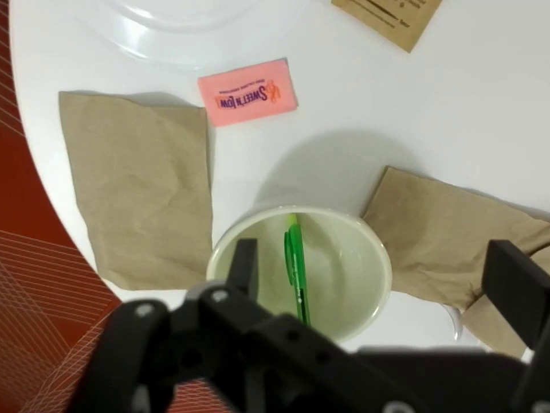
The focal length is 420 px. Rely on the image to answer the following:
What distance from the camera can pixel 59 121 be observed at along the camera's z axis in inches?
12.11

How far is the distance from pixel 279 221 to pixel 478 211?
0.523 feet

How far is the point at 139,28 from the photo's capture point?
0.273m

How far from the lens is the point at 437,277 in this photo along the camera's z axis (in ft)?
1.181

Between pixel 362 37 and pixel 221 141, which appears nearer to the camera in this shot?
pixel 362 37

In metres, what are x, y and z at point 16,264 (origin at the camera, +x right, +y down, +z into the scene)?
(-0.424, 0.095, 0.708)

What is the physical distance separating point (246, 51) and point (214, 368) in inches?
8.59

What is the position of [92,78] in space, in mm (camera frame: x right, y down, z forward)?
(-124, -87, 292)

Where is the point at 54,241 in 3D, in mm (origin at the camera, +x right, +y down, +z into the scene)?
(-351, 56, 686)

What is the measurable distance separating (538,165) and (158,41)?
0.291 meters

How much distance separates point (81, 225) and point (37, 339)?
0.582 metres

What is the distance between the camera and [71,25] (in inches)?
10.81

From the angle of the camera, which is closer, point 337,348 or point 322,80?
point 337,348

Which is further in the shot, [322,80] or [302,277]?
[302,277]

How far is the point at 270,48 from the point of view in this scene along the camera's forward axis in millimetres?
277

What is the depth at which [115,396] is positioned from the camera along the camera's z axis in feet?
0.268

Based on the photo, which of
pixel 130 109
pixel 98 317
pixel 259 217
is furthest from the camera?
pixel 98 317

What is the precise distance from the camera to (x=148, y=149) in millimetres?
313

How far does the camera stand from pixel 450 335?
1.308 feet

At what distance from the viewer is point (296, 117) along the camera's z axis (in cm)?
30.1

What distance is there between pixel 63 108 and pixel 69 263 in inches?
18.78

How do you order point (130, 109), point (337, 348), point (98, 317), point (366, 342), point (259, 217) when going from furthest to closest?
point (98, 317) → point (366, 342) → point (130, 109) → point (259, 217) → point (337, 348)
